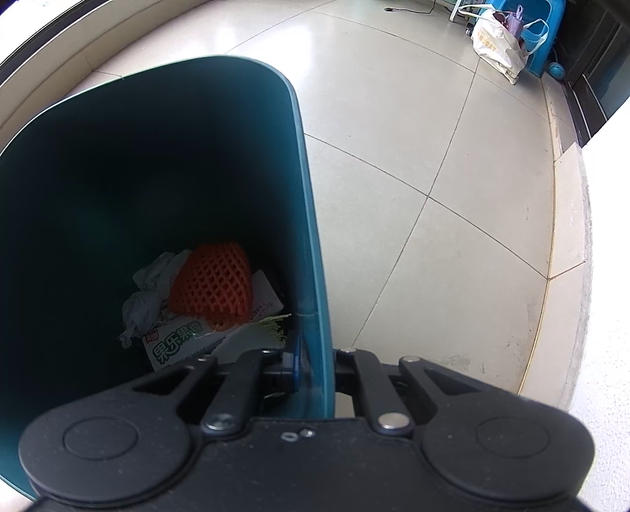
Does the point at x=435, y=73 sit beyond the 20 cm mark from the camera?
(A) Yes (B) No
(A) Yes
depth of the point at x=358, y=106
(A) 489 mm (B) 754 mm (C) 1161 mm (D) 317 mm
(A) 489 mm
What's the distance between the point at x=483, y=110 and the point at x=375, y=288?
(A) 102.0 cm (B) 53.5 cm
(B) 53.5 cm
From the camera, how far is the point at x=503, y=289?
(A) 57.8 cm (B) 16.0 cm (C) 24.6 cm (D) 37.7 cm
(D) 37.7 cm
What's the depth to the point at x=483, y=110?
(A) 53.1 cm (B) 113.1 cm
(A) 53.1 cm
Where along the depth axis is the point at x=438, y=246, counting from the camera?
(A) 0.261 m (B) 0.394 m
(B) 0.394 m
